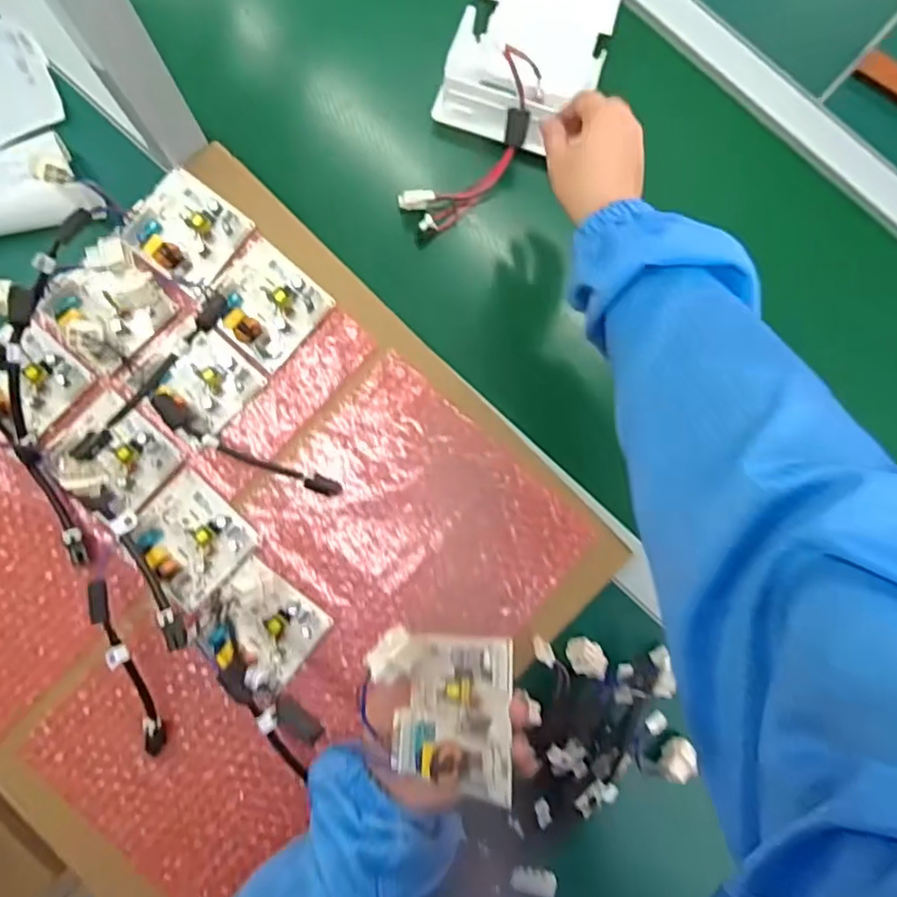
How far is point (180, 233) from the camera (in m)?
0.524
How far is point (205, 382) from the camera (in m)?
0.512
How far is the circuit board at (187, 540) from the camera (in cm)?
50.3
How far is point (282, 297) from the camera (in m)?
0.517
